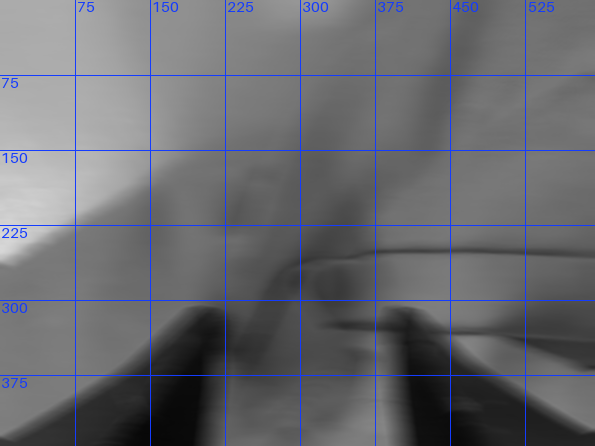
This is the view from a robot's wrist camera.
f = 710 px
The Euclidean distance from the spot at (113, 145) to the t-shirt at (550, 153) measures 97 millimeters.
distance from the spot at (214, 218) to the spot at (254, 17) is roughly 44 millimeters
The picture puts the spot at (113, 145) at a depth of 154 millimeters.
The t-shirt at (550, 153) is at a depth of 158 millimeters.
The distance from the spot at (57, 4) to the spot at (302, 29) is 51 millimeters.
